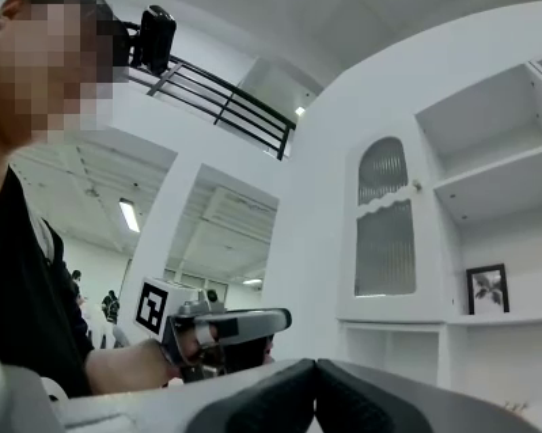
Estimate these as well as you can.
farther from camera: the surface at (247, 376) or the door seen at (383, 238)? -> The door seen at (383, 238) sits farther back.
Measure how far the door seen at (383, 238) and the surface at (241, 168) are from each other. -> Approximately 5 feet.
Depth check: which is nearer the camera, the surface at (336, 72) or the surface at (306, 151)? -> The surface at (306, 151) is nearer.
I need to know if the surface at (506, 212) is closer than 0.6 feet to the camera. Yes or no? -> No.
Along the viewing direction, how far away is the surface at (266, 94)? -> Its depth is about 13 feet.
